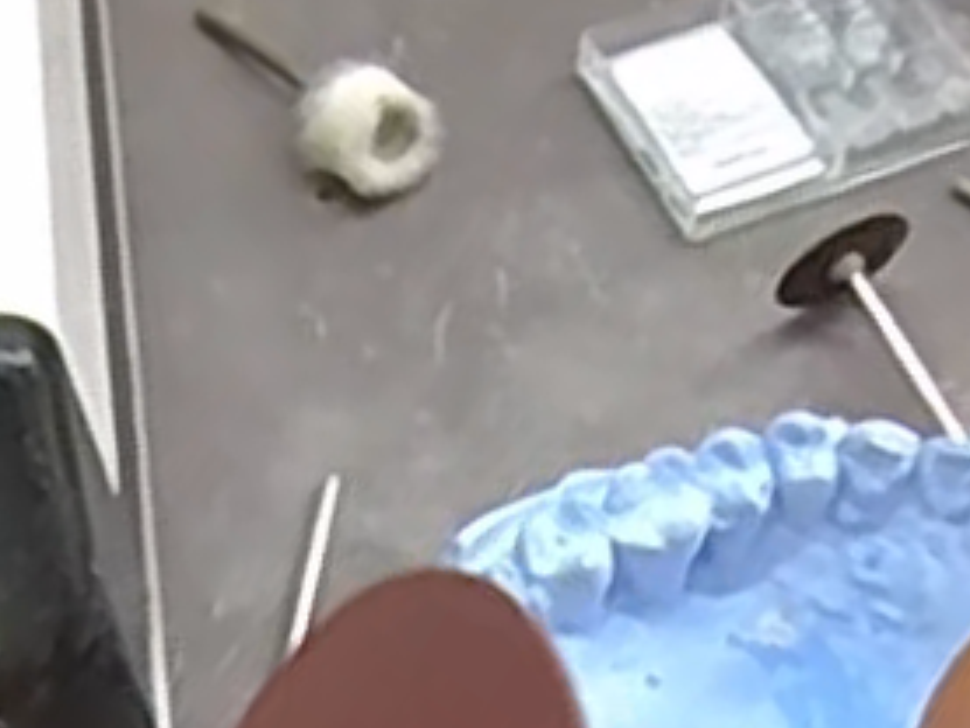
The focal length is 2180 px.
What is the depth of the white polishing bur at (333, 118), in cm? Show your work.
Opposite edges: (195, 22), (442, 145)
Physical size ≈ 3.6 cm
Size in the image = √((442 - 195)² + (145 - 22)²) = 276 px
Depth = focal length · physical size / size in the image = 2180 · 3.6 / 276 = 28.4 cm
